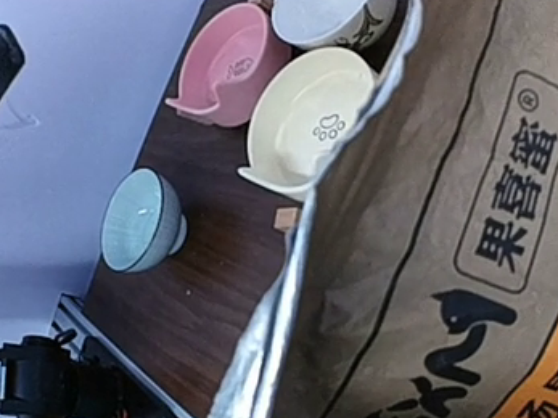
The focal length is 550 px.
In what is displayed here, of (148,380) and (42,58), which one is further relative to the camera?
(42,58)

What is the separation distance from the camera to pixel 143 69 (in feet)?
2.413

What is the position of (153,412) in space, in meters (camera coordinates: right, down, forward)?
(-0.126, 0.204, 0.513)

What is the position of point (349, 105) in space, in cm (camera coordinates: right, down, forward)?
(5.7, -8.3, 43.1)

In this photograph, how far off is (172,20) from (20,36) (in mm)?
225

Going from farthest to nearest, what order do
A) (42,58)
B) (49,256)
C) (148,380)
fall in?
1. (49,256)
2. (42,58)
3. (148,380)

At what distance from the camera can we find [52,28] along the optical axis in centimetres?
63.7

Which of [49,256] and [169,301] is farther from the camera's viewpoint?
[49,256]

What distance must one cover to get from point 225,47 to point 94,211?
0.310 meters

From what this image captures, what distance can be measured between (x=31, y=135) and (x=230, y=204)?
307mm

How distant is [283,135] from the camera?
46.3 cm

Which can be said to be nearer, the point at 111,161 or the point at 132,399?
the point at 132,399

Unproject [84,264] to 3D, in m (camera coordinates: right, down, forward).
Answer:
(-0.275, 0.076, 0.736)

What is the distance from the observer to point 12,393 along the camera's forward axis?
449 millimetres

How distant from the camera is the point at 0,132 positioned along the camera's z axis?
24.45 inches

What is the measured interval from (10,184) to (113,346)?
251 mm

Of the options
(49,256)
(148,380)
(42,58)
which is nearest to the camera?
(148,380)

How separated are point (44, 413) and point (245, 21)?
44.2 centimetres

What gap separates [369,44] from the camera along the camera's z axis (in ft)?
1.469

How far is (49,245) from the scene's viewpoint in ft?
2.281

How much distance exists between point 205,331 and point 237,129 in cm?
21.0

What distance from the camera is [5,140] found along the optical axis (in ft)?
2.059

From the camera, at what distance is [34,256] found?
68.4 cm
